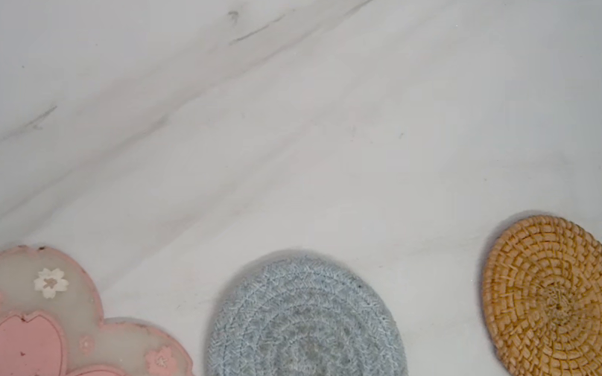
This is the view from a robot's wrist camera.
camera-to-point (x=322, y=27) distance:
12.9 inches
distance point (x=322, y=27) to point (x=504, y=359):
8.4 inches
depth of point (x=504, y=359):
11.2 inches
sensor-to-point (x=106, y=322) distance:
8.9 inches
point (x=292, y=255) distance to camera:
10.6 inches
point (x=267, y=241) z distance from camera:
10.5 inches
point (x=413, y=16) camera depth:
14.0 inches
point (x=449, y=207) camera distance:
12.4 inches
